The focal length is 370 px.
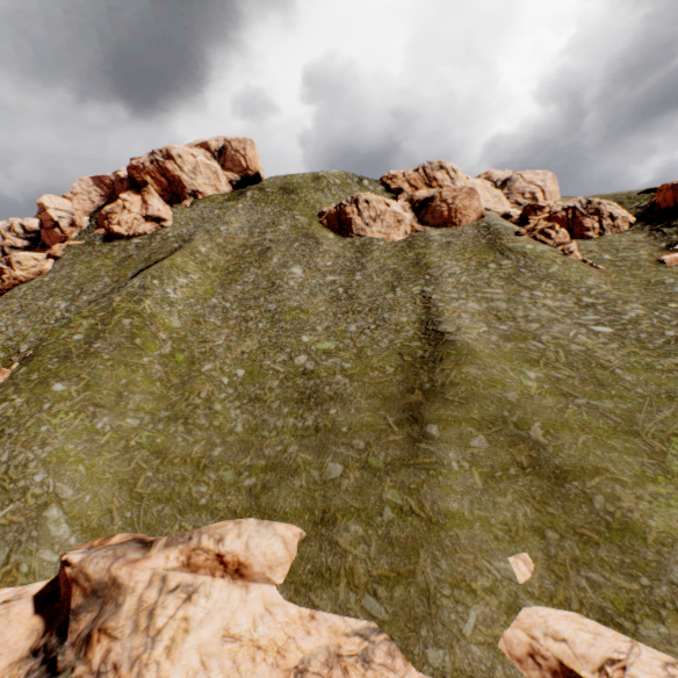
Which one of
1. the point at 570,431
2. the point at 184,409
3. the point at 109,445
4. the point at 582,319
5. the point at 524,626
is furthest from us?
the point at 582,319

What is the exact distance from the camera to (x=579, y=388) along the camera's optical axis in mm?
24659

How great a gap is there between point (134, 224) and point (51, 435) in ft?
172

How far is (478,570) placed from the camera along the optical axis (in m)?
16.1

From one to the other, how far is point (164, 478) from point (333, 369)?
15.0 metres

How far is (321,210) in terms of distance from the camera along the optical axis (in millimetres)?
64519

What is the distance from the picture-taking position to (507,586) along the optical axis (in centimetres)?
1548

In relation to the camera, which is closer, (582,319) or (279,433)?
(279,433)

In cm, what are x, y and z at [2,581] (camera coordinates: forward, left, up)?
(1815, 1706, -1227)

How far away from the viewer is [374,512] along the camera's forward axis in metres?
19.4

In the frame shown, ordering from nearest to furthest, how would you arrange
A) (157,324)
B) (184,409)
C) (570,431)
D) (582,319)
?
(570,431), (184,409), (582,319), (157,324)

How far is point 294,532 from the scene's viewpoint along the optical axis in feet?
63.6

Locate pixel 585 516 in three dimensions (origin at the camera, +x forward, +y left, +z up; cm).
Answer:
(1738, -1132, -814)

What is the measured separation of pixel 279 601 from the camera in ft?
54.4

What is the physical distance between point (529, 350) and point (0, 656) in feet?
112

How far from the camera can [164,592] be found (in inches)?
626

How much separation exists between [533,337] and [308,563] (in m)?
23.6

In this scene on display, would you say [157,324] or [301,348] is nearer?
[301,348]

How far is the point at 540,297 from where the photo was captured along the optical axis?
3527 centimetres

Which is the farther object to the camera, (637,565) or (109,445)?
(109,445)

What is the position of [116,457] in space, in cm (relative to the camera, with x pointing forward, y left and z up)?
(2525, 1549, -827)

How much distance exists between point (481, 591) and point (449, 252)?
3760 cm

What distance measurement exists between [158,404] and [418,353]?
71.9 feet
